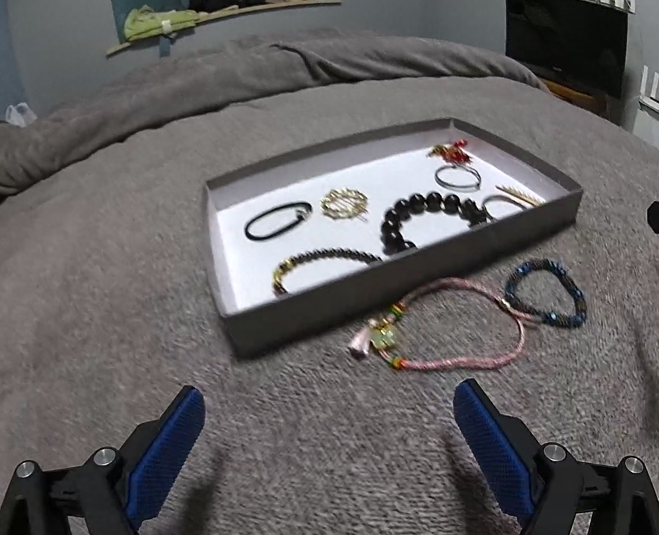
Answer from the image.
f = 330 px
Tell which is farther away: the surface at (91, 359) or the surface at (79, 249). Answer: That's the surface at (79, 249).
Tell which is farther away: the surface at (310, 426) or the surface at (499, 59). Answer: That's the surface at (499, 59).
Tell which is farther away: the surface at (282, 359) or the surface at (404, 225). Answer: That's the surface at (404, 225).
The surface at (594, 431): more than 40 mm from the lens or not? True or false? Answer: True
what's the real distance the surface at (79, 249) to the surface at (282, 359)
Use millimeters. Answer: About 303 mm apart.
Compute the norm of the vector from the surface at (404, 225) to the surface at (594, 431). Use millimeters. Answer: roughly 195 mm
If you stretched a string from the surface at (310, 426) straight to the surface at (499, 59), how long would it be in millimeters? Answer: About 1083 mm, straight-line.
